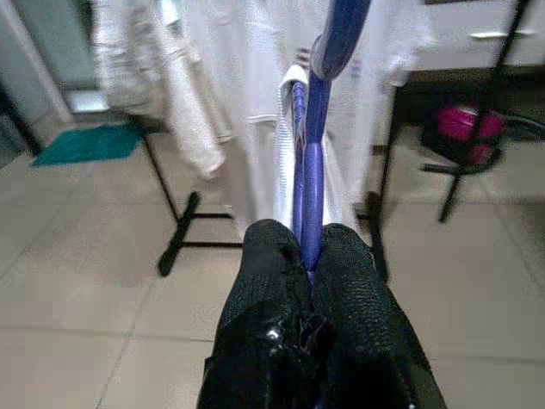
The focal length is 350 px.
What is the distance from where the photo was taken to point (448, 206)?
104.6 cm

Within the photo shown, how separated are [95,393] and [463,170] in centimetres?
107.7

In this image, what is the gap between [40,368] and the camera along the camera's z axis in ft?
2.898

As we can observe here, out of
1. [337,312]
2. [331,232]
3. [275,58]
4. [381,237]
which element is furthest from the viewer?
[381,237]

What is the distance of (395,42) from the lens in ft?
1.985

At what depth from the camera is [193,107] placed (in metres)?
0.659

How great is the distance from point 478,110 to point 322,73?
2.989 feet

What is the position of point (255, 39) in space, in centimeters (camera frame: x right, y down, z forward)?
(-3.0, -29.1, 61.2)

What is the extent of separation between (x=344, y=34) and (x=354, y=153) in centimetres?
76.1

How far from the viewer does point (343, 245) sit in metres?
0.081

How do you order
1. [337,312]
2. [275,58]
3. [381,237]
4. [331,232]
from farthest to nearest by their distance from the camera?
[381,237]
[275,58]
[331,232]
[337,312]

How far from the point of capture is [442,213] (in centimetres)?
108.1

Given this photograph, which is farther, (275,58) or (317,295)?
(275,58)

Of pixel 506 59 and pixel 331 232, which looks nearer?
pixel 331 232

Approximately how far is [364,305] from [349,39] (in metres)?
0.048

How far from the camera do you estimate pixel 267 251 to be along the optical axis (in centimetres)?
7.8

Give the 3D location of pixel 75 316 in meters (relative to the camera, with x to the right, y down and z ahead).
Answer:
(-0.550, 0.312, 0.977)

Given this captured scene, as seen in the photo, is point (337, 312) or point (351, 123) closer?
point (337, 312)

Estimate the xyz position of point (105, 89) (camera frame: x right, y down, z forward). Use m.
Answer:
(-0.347, -0.240, 0.722)

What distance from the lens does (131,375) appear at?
844 mm

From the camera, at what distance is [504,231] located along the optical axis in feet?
3.426

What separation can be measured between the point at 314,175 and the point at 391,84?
0.651m

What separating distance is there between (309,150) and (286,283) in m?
0.041
